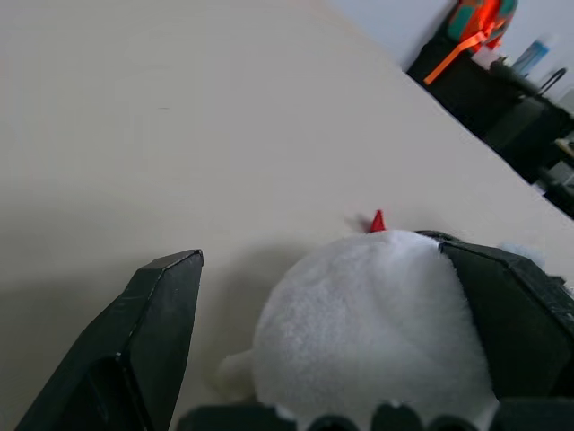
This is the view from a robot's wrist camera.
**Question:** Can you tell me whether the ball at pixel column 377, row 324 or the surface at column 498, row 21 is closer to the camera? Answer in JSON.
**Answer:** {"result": "ball at pixel column 377, row 324"}

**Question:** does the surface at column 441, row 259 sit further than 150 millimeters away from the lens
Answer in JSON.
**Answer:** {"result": false}

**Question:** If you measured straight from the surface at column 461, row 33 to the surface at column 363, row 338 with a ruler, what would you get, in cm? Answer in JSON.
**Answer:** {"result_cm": 118.3}

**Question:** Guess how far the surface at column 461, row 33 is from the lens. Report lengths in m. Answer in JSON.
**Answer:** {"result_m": 0.998}

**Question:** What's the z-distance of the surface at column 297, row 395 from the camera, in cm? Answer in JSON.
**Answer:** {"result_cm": 8.2}

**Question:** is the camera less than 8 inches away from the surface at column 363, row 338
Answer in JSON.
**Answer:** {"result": true}

